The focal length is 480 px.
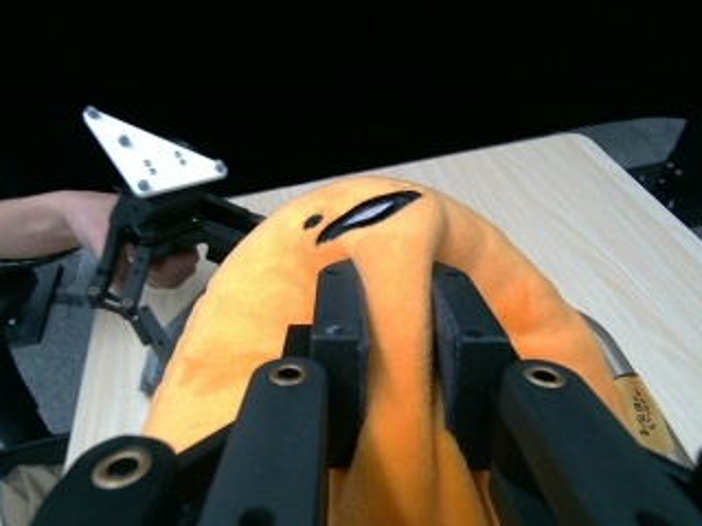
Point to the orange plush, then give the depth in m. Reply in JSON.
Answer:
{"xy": [393, 272], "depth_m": 0.099}

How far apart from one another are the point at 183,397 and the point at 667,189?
1781 mm

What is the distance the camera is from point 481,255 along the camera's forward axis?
0.124 m

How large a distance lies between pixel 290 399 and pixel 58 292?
1624 millimetres

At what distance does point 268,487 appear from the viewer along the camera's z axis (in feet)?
0.166

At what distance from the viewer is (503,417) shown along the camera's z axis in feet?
0.242

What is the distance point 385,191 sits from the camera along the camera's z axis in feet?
0.435

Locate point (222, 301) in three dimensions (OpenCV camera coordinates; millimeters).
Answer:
(-31, 9, 116)

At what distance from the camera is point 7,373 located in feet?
1.751

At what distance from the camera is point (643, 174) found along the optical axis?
1.540 metres

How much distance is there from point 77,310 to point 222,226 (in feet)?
4.032

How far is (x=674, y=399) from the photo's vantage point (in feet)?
1.200

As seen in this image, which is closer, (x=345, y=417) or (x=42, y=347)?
(x=345, y=417)

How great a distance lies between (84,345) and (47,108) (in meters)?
0.615

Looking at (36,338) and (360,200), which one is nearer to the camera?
(360,200)

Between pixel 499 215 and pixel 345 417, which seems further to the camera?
pixel 499 215

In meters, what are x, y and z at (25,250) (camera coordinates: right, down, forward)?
(-0.284, -0.011, 0.408)

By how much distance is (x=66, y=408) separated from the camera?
3.777ft
